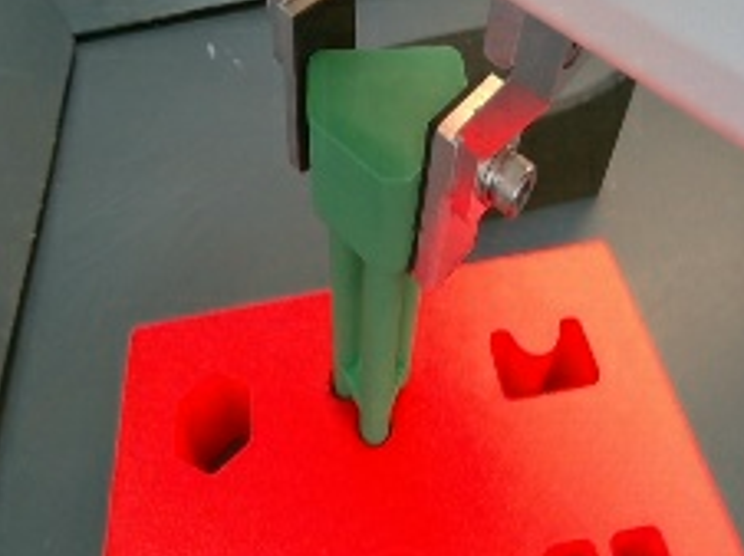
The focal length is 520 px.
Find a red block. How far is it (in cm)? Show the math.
Pixel: (541, 488)
Opposite edges: (116, 480), (712, 480)
Size in pixels = 712 - 116 = 596 px
Actual size ~ 23.3 cm
Distance from the camera = focal length * actual size / size in pixels = 520 * 23.3 / 596 = 20.3 cm
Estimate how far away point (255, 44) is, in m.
0.437
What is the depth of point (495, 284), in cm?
24.1
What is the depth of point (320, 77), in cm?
13.2
